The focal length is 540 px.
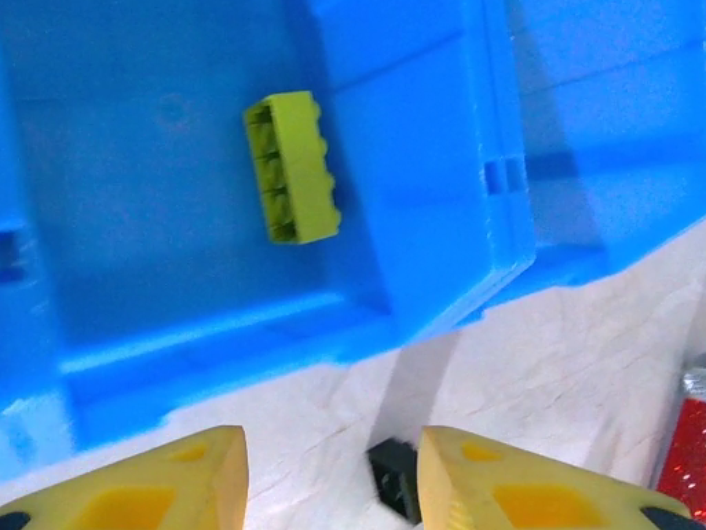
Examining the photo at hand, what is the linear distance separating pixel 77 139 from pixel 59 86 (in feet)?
0.07

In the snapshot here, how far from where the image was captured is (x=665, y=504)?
6.7 cm

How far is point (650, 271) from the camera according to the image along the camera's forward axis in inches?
17.27

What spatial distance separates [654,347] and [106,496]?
0.47 meters

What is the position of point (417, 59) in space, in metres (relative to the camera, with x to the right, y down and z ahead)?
(0.023, -0.074, 0.194)

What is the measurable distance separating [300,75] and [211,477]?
0.22 meters

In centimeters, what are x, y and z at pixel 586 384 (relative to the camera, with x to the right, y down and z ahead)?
(16.8, 8.6, 39.8)

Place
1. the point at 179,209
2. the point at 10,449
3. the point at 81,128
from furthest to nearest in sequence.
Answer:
the point at 179,209, the point at 81,128, the point at 10,449

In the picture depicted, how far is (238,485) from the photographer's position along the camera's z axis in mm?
85

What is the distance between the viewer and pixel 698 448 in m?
0.43

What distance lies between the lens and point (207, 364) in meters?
0.20

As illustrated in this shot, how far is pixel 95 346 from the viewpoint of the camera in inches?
8.41

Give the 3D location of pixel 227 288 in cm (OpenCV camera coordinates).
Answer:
(-5.7, 1.1, 24.4)

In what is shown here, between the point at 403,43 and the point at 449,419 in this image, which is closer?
the point at 403,43

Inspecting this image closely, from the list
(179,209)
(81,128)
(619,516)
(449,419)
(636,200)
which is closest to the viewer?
(619,516)

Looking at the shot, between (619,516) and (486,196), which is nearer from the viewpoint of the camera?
(619,516)

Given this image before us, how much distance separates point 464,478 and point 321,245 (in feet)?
0.66

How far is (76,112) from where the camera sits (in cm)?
20.8

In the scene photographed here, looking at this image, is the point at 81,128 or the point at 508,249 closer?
the point at 508,249

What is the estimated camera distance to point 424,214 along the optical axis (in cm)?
20.5

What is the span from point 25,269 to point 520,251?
0.15 m

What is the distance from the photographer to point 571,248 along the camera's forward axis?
0.33 meters

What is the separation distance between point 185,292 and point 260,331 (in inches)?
1.48
